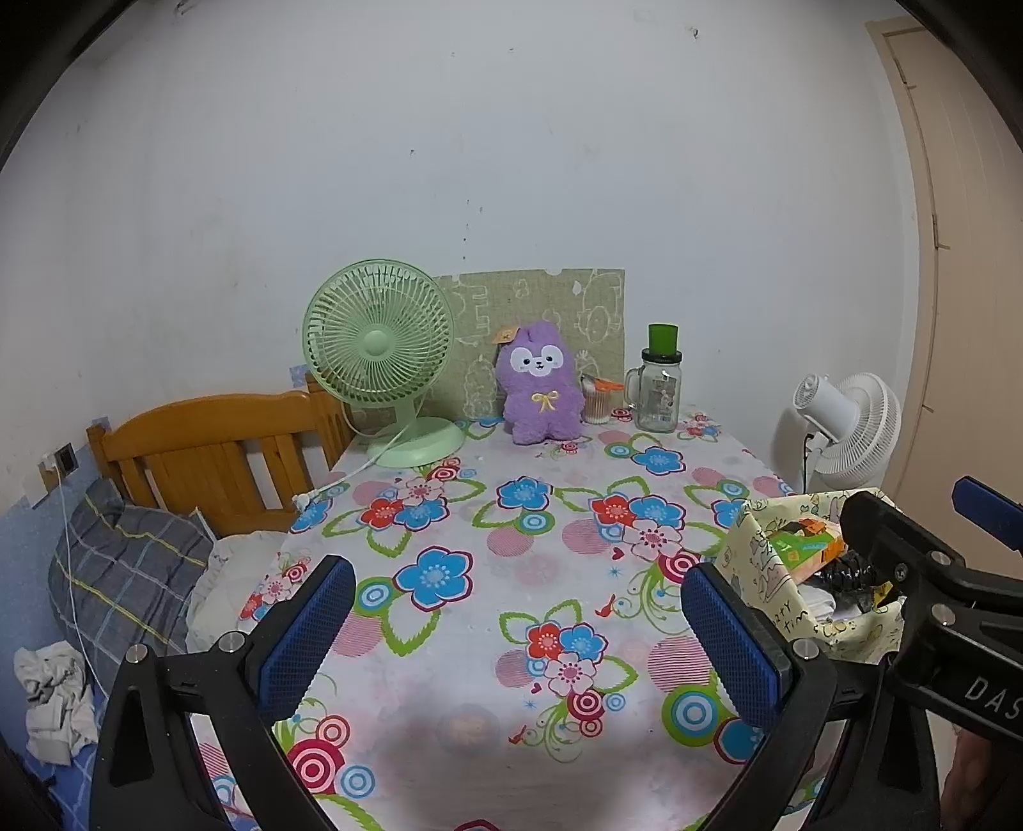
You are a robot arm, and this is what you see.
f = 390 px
Consider two statements: the green desk fan is to the right of the purple plush toy, and the green desk fan is to the left of the purple plush toy. Which statement fails, the first claim or the second claim?
the first claim

If the green desk fan is to end up where the green lid is now, must it go left or right in the camera view?
right

